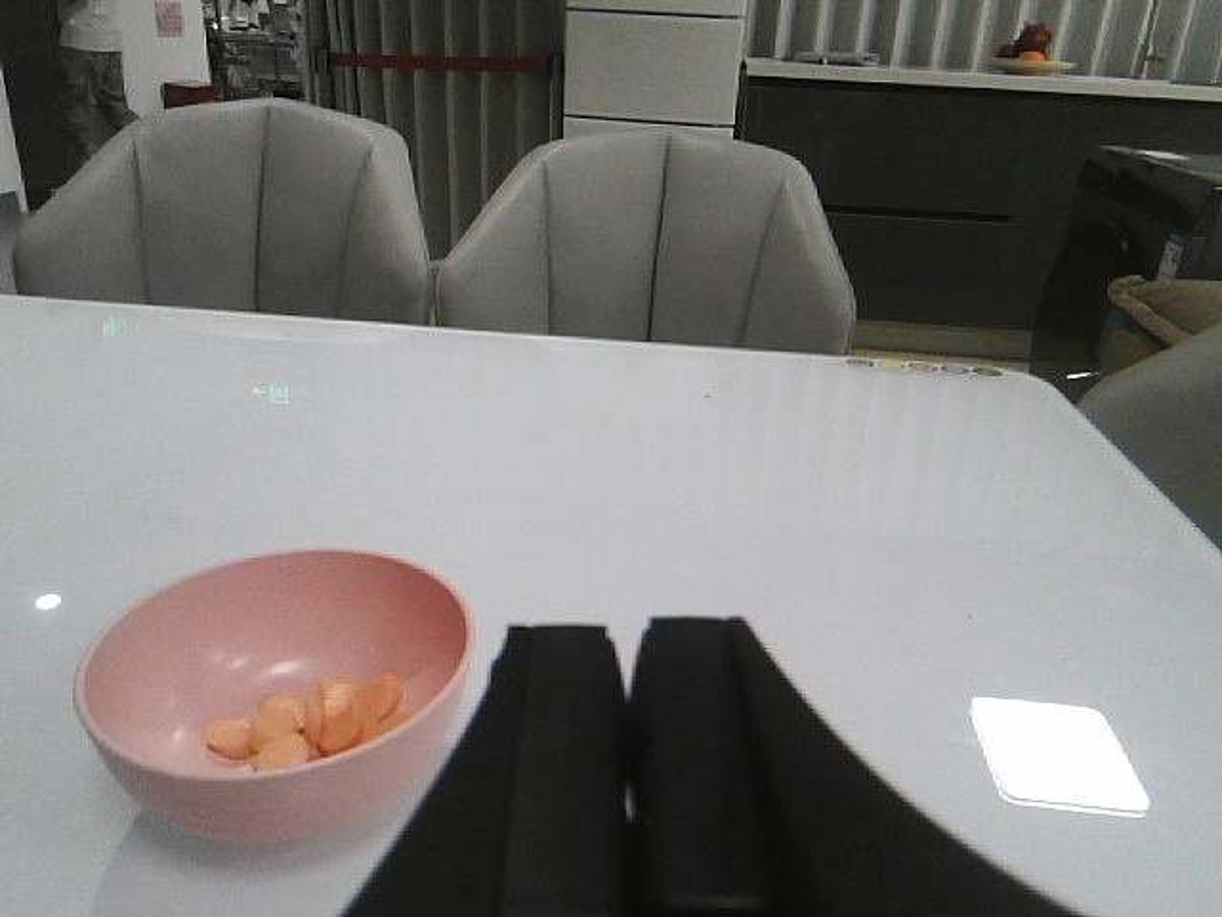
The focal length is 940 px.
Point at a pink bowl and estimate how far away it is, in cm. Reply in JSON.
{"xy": [249, 629], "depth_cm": 39.3}
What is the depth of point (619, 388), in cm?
79.9
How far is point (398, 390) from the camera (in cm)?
76.9
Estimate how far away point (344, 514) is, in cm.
57.3
